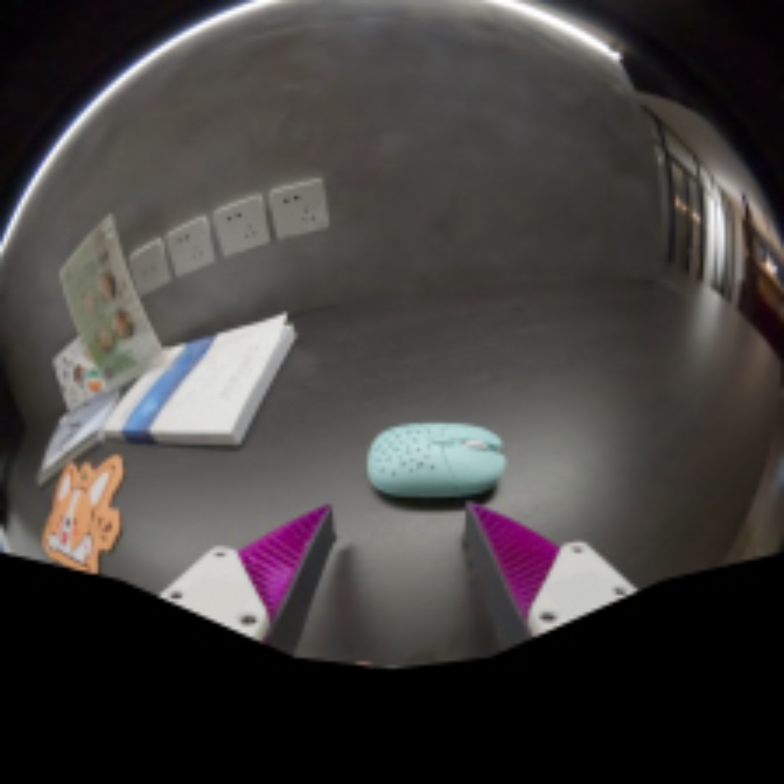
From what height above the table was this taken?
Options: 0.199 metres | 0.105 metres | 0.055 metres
0.199 metres
